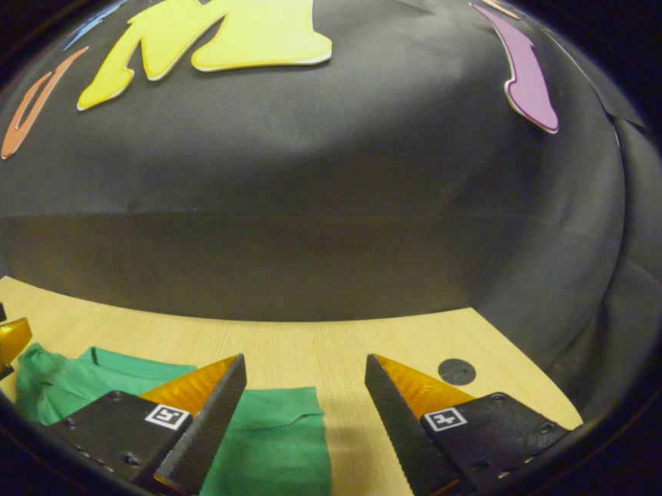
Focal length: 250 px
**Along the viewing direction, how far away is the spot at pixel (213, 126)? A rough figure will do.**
I'd say 17cm.

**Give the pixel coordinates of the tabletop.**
(308, 346)

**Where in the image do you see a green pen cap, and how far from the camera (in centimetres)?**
I can't see the green pen cap here.

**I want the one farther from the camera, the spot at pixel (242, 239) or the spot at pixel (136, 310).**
That would be the spot at pixel (136, 310).

